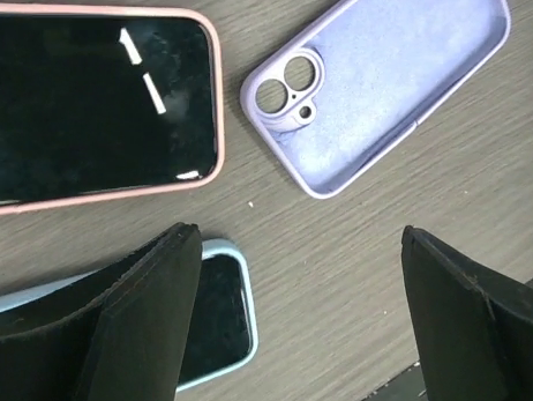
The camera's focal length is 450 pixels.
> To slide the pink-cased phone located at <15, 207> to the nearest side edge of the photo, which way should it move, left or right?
left
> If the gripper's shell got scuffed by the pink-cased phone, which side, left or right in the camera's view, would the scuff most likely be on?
left
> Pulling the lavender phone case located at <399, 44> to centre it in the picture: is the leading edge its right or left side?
left
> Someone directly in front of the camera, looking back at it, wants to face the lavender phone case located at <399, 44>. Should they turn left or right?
left
